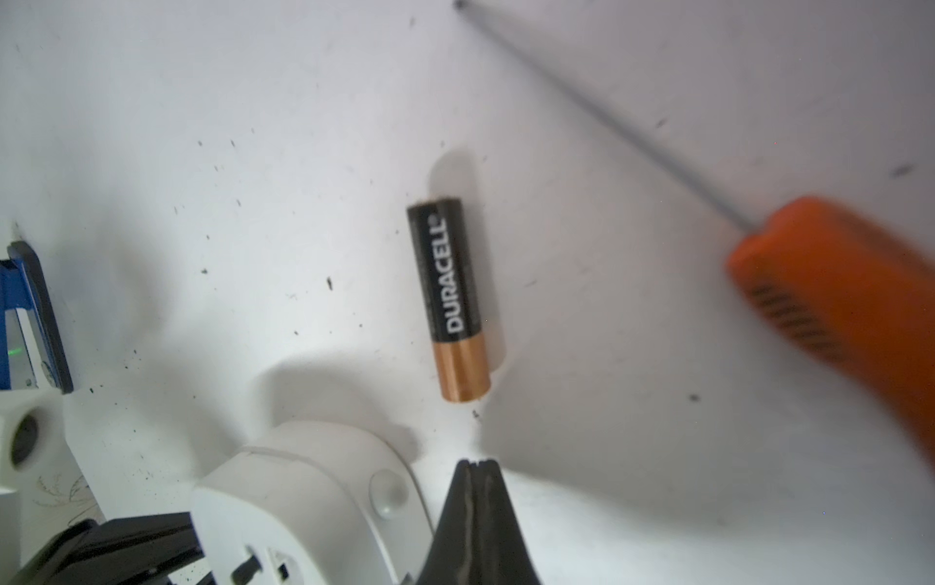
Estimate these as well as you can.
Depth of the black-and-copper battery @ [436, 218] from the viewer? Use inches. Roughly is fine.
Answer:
3 inches
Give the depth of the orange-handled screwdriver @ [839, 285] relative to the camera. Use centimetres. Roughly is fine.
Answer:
5 centimetres
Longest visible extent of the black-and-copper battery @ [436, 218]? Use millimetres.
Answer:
49 millimetres
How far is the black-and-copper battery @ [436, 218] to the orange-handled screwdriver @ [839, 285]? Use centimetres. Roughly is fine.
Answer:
7 centimetres
